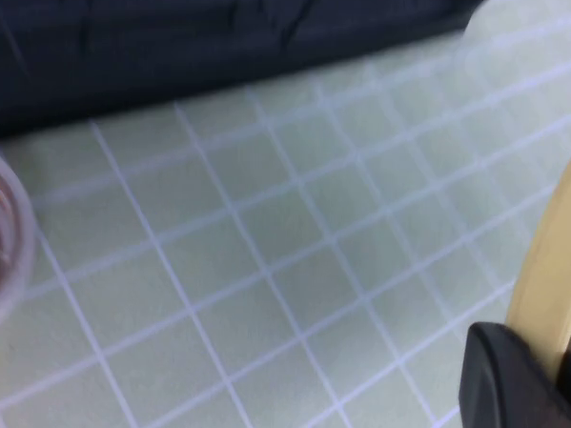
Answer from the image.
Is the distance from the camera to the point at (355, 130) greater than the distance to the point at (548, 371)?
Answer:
yes
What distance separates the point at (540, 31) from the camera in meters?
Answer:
0.563 meters
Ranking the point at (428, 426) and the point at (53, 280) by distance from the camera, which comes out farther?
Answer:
the point at (428, 426)
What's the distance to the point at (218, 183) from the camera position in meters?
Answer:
0.336 meters
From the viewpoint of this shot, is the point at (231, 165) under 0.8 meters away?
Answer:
yes
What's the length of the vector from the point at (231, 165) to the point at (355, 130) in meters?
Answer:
0.103 meters
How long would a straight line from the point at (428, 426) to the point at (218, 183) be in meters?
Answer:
0.188 meters
